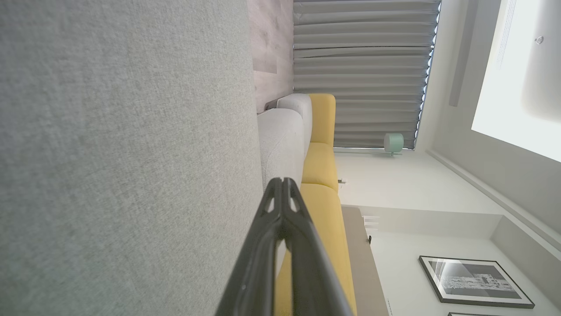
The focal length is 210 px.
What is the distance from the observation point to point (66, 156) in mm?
92

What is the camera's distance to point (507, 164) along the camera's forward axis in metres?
2.028

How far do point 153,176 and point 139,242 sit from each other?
0.042 metres

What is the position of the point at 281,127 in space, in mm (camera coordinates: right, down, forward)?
(7, -178, 973)

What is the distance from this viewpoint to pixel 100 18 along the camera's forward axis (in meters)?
0.103

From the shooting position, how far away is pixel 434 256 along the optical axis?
1.714m

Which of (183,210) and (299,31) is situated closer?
(183,210)

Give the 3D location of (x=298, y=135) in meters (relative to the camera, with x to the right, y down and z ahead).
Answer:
(0.106, -0.180, 1.230)

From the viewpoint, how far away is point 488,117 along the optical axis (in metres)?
2.223

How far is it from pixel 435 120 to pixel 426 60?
0.899 metres

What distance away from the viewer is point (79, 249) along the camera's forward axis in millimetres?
99

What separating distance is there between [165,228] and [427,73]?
3934mm

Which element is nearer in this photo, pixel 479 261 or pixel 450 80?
pixel 479 261

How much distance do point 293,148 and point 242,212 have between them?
759mm

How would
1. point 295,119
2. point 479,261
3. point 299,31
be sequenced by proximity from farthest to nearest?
point 299,31, point 479,261, point 295,119

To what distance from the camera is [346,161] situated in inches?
120.69

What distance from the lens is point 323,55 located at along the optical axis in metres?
3.260

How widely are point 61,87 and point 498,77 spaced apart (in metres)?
3.198

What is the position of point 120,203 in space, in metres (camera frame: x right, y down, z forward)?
(-0.090, 0.021, 0.119)

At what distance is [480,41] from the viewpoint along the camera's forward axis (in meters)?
2.379

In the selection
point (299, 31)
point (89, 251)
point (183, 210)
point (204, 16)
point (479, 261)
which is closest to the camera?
point (89, 251)

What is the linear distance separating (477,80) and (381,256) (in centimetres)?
245.0

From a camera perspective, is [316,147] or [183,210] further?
[316,147]
